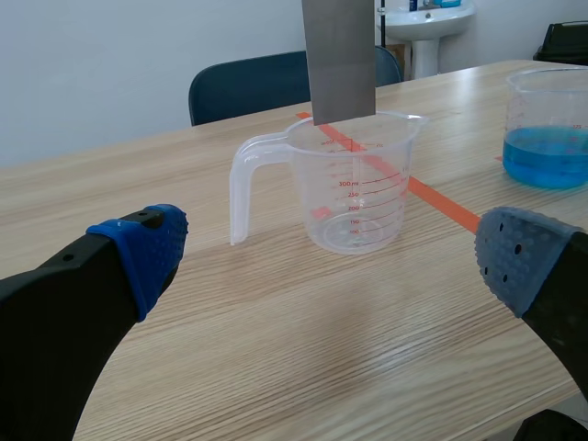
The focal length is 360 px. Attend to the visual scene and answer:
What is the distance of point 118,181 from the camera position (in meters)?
0.456

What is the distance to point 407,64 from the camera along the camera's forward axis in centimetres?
250.6

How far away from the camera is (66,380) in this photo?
2.69 inches

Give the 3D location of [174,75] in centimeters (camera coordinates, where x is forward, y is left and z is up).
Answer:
(113.5, 38.9, 47.9)

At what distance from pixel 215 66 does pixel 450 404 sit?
0.703 m

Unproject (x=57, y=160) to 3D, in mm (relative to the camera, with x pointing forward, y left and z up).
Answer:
(561, 376, 105)

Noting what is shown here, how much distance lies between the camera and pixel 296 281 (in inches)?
10.04

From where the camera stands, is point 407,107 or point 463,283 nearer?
point 463,283

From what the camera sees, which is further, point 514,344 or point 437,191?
point 437,191

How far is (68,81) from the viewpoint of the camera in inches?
35.53

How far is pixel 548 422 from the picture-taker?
0.521ft

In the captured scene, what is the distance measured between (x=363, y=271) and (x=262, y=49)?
146.9cm

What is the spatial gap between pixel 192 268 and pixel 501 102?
522 millimetres

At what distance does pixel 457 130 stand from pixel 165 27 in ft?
3.205

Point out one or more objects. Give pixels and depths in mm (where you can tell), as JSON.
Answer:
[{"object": "plate", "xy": [339, 60], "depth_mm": 222}, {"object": "empty beaker", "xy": [354, 192]}, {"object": "dark blue chair", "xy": [257, 88], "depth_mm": 718}]

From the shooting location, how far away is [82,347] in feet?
0.239

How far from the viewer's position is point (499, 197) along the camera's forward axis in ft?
1.037

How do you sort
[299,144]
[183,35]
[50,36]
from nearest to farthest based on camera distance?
1. [299,144]
2. [50,36]
3. [183,35]
